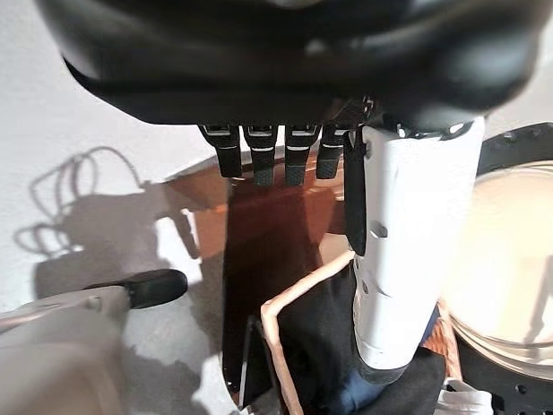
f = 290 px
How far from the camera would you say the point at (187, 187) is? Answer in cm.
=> 64.2
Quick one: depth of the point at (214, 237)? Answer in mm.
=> 658
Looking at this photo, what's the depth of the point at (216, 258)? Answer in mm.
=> 657
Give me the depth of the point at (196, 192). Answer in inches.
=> 25.5
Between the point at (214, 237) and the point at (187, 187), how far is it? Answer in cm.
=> 12.5
